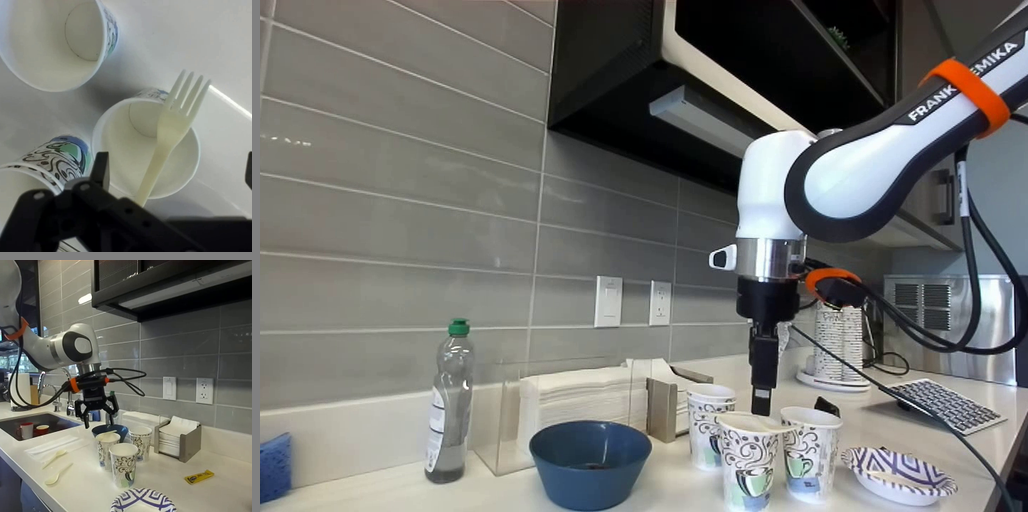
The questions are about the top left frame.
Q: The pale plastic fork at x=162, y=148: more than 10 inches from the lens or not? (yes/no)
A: No
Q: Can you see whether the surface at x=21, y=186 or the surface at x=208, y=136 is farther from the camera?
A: The more distant is the surface at x=208, y=136.
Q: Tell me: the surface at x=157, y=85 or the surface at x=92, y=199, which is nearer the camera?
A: The surface at x=92, y=199 is nearer.
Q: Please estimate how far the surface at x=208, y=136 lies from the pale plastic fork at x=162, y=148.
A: approx 5.7 inches
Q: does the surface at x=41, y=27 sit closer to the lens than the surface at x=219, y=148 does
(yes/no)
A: Yes
